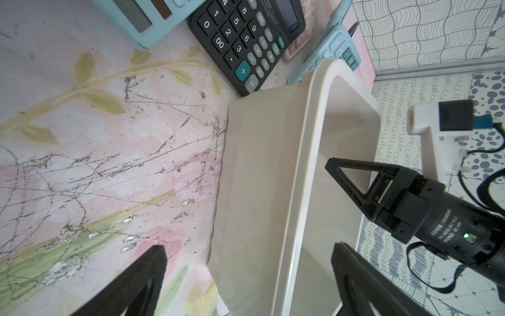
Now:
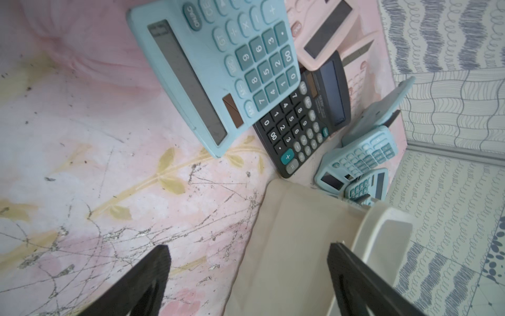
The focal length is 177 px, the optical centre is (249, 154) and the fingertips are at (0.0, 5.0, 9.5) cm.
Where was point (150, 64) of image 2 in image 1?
out of view
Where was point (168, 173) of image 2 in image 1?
[92, 86]
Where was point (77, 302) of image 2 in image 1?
[14, 246]
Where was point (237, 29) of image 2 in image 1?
out of view
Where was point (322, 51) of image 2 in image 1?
out of view
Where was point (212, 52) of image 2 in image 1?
out of view
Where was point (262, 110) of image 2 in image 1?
[194, 0]
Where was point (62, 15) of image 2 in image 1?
out of view
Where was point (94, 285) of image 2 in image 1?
[31, 225]
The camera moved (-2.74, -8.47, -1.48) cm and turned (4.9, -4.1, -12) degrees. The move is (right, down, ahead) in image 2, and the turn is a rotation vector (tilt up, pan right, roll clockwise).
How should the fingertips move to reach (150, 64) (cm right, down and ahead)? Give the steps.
Same point in image 1: out of view, so can't triangulate
Estimated depth ≈ 12.6 cm
Right of the camera ≈ -7.0 cm
Down from the camera ≈ -6.0 cm
From the fingertips = (right, down, depth) − fingertips = (-7.0, -6.0, 12.6) − (0.0, 5.0, 9.5) = (-7.0, -11.0, 3.1) cm
Between the fingers? no
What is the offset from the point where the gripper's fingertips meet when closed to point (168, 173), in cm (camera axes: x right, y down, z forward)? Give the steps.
Same point in image 1: (92, 86)
Lens distortion: small
With the camera's turn undone = (92, 86) rotated by (-4.9, 4.1, 12) degrees = (132, 79)
Parallax in y = 79 − 173 = -94 px
Pixels from centre = 79 − 154 = -75 px
Depth = (focal length × move down − pixels from centre × move ahead) / parallax = (177 × (-8.47) − (-75) × (-1.48)) / (-94) = (-1499.19 − 111) / (-94) = -1610.19 / (-94) = 17.1 cm
Right of the camera = (x − centre x) × depth / focal length = (168 − 249) × 17.1 / 177 = -7.8 cm
Down from the camera = (y − centre y) × depth / focal length = (173 − 154) × 17.1 / 177 = 1.8 cm
From the fingertips = (right, down, depth) − fingertips = (-7.8, 1.8, 17.1) − (0.0, 5.0, 9.5) = (-7.8, -3.2, 7.6) cm
Between the fingers? no
